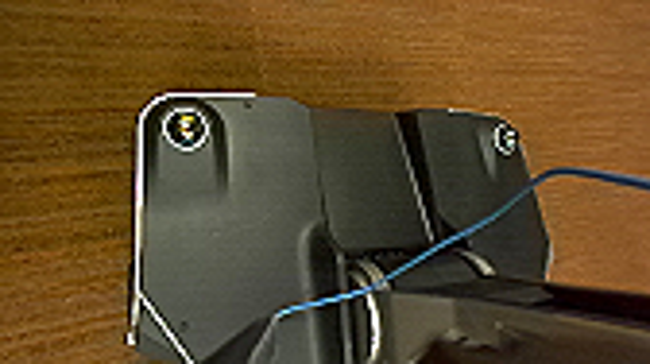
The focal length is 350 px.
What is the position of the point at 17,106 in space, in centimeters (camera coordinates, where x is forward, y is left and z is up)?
(62.9, 55.1, 13.6)

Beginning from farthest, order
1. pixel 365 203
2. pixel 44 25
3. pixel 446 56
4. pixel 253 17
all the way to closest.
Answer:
pixel 446 56 → pixel 253 17 → pixel 44 25 → pixel 365 203

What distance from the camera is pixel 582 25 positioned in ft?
4.21

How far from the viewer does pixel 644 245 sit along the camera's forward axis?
118.6cm

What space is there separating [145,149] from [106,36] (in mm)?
426

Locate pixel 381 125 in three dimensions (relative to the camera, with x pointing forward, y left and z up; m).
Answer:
(0.611, -0.098, 0.098)

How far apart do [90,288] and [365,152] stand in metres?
0.54

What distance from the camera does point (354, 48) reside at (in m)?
0.91

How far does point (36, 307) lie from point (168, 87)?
0.46 m

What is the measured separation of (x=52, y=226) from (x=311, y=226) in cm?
49.0

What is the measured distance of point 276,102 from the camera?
0.50 metres

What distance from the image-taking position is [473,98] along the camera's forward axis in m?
1.03

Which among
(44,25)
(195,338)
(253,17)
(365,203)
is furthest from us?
(253,17)

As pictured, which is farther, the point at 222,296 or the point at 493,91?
the point at 493,91

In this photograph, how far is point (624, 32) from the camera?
1313 mm

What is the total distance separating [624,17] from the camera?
52.03 inches

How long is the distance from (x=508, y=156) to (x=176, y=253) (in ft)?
1.88

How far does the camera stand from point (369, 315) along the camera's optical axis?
382mm

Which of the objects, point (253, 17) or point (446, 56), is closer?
point (253, 17)

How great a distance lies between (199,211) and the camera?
427 mm

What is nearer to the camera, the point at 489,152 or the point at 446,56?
the point at 489,152

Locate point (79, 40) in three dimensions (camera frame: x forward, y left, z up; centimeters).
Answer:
(67.6, 47.3, 27.3)

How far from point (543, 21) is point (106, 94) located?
1360mm
